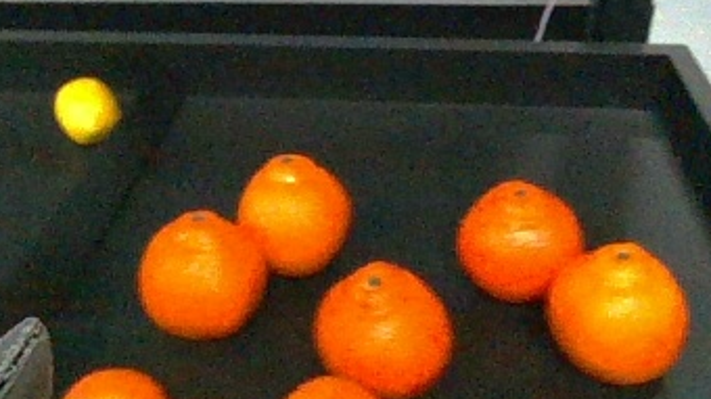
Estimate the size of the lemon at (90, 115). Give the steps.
Real size: about 7.6 cm
Opposite edges: (61, 86), (110, 135)
Apparent size = sqrt((110 - 61)^2 + (135 - 86)^2) = 69 px
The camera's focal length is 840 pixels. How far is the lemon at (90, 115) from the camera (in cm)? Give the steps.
Depth = focal length * real size / apparent size = 840 * 7.6 / 69 = 92.5 cm
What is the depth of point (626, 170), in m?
0.826
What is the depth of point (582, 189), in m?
0.799
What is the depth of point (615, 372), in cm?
55.9
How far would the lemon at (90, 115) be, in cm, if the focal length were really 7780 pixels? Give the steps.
Depth = focal length * real size / apparent size = 7780 * 7.6 / 69 = 856.9 cm
